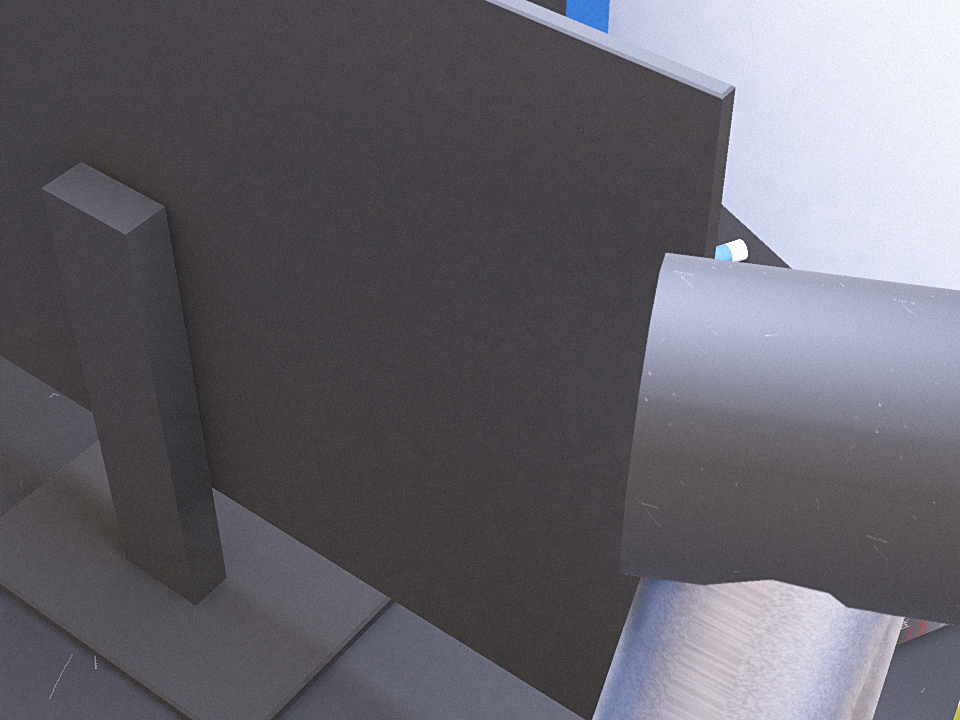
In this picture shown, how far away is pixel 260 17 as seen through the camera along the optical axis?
0.671 metres

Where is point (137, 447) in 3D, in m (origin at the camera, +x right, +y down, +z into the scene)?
(-0.177, 0.045, 0.897)

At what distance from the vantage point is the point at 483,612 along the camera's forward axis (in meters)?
0.827

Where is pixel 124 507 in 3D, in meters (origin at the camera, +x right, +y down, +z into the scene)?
(-0.195, 0.081, 0.951)

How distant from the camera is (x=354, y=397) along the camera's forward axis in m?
0.788

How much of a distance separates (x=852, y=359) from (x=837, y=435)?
0.020 m

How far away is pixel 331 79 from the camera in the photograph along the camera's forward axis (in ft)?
2.185

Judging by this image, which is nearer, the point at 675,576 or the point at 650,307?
the point at 675,576

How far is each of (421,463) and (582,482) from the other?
0.321 feet

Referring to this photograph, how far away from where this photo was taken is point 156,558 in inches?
37.94

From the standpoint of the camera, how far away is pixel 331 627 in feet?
3.138

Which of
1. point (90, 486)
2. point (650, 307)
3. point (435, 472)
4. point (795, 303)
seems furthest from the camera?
point (90, 486)

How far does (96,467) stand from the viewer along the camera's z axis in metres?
1.042

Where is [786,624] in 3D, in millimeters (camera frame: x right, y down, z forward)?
(78, 67, 443)

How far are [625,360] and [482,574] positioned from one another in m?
0.192

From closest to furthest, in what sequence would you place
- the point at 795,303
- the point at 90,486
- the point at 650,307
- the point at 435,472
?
the point at 795,303, the point at 650,307, the point at 435,472, the point at 90,486

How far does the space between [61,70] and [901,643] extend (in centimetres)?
54.0

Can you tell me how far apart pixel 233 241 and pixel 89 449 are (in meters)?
0.322

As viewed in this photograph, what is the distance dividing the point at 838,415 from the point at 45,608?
652mm

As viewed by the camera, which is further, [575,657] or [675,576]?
[575,657]

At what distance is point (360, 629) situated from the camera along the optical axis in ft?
3.143

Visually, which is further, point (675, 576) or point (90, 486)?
point (90, 486)

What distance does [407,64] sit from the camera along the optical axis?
63.3 cm
